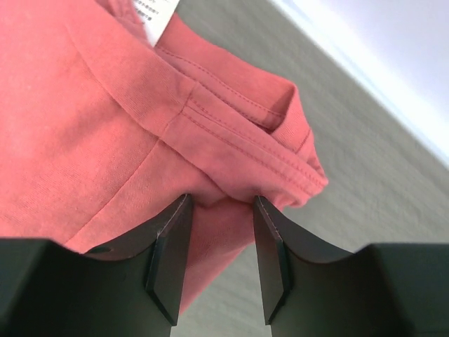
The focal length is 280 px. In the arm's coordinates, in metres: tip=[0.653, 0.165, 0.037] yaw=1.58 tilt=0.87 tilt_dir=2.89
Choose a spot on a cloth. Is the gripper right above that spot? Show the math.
Cloth: at (117, 126)
Spot straight below the gripper: (220, 201)
Gap right in the picture: about -0.052 m
Gap up in the picture: about 0.038 m
Picture right, in the arm's axes = (cos(yaw), sin(yaw)) = (cos(1.58), sin(1.58)) = (-0.009, 1.000)
Picture up, in the arm's axes = (-sin(yaw), cos(yaw)) = (-1.000, -0.009)
Move = gap right * picture right + gap up * picture up = -0.052 * (-0.009, 1.000) + 0.038 * (-1.000, -0.009) = (-0.038, -0.052) m
Goal = tip + move = (0.653, 0.165) + (-0.038, -0.052) = (0.615, 0.113) m
Distance to move = sqrt((-0.038)^2 + (-0.052)^2) = 0.064 m
Lined up (within 0.02 m)? 0.064 >= 0.02, so no
